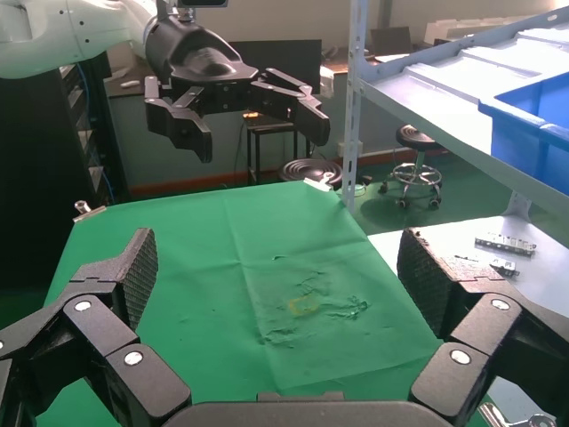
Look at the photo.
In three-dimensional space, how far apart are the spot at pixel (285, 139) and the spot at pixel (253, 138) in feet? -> about 0.7 ft
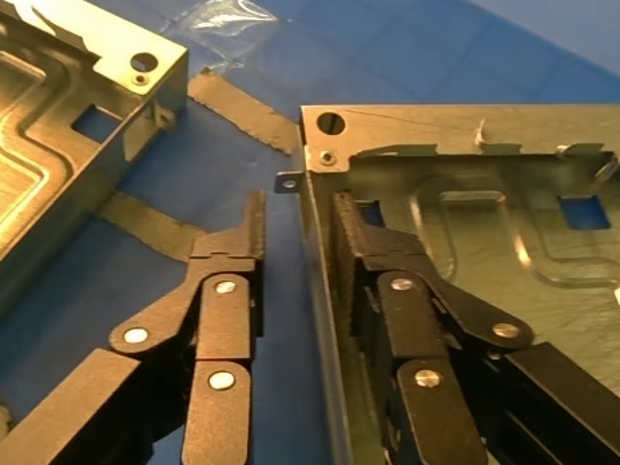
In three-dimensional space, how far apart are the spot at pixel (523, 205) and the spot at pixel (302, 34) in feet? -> about 0.4 ft
